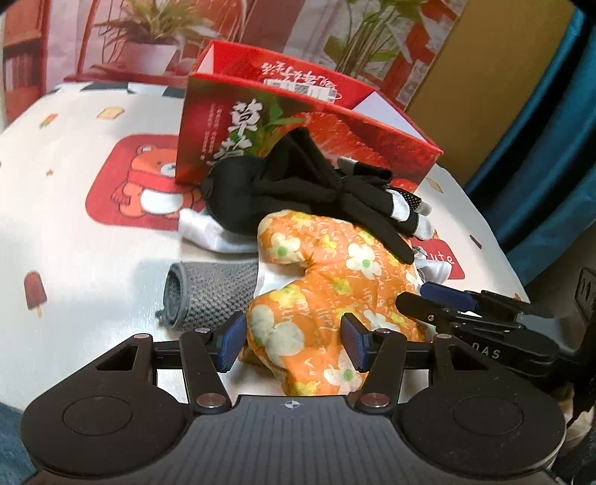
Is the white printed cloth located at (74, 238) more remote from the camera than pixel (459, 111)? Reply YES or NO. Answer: NO
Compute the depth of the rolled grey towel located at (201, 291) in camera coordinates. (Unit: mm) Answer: Approx. 177 mm
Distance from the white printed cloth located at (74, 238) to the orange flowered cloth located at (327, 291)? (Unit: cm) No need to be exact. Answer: Approx. 23 cm
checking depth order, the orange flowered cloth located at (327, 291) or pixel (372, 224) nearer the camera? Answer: The orange flowered cloth located at (327, 291)
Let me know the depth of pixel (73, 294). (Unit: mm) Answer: Approx. 171 mm
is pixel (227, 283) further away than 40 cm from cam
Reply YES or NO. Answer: NO
